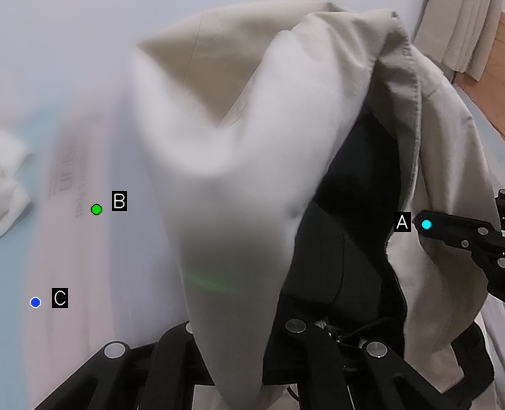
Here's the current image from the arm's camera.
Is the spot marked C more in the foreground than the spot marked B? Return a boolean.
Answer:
True
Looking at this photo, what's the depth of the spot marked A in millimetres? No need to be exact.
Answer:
Approx. 133 millimeters
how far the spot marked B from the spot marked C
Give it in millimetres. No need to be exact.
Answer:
Approx. 172 millimeters
